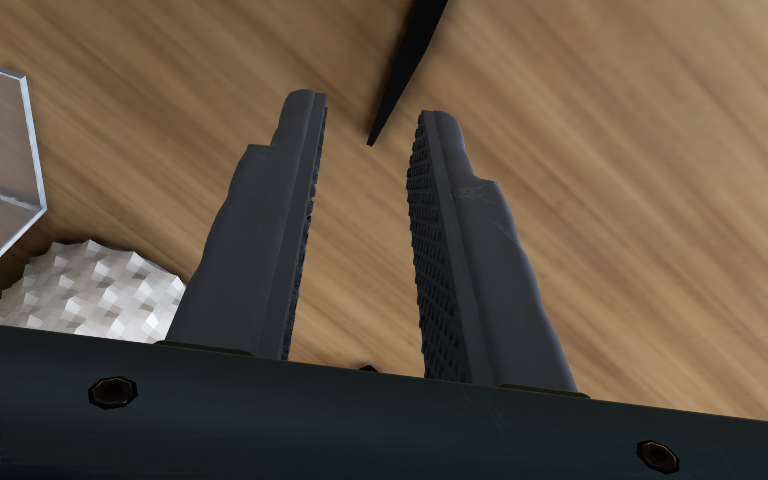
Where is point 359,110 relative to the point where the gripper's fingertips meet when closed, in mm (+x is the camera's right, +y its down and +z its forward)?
(-5, -21, 68)

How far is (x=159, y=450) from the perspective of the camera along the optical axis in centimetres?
6.6

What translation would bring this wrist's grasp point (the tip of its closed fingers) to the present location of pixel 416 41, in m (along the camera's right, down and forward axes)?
(0.016, -0.039, 0.036)

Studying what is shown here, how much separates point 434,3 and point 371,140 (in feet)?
0.203

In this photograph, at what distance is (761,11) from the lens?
0.705 feet

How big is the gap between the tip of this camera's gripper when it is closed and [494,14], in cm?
7.0

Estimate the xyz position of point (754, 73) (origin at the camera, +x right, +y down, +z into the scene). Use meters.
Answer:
(0.121, -0.054, 0.228)

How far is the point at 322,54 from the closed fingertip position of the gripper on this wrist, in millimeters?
72

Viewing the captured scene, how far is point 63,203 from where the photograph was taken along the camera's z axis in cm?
35.5

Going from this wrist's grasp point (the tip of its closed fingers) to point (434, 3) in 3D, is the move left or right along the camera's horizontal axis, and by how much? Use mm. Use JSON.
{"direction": "right", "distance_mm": 22}

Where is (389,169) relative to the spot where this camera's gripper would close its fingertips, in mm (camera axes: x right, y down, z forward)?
(7, 0, 83)

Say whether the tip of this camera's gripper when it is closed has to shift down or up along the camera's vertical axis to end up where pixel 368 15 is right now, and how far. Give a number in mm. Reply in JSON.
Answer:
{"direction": "up", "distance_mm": 50}

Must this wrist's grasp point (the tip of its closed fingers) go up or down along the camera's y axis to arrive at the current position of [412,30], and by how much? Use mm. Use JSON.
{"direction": "up", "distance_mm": 42}

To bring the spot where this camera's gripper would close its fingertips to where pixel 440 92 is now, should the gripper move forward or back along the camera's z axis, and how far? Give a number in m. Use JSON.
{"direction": "forward", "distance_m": 0.054}

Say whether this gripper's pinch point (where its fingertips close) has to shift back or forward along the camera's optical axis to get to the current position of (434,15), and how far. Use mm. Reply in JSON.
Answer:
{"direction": "forward", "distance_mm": 29}

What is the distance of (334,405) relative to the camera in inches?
2.95

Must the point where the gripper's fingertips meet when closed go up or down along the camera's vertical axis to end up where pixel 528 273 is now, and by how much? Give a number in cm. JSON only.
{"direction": "down", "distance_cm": 3.6}

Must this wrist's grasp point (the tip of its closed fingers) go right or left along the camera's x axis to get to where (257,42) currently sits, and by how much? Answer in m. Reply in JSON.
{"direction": "left", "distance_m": 0.044}
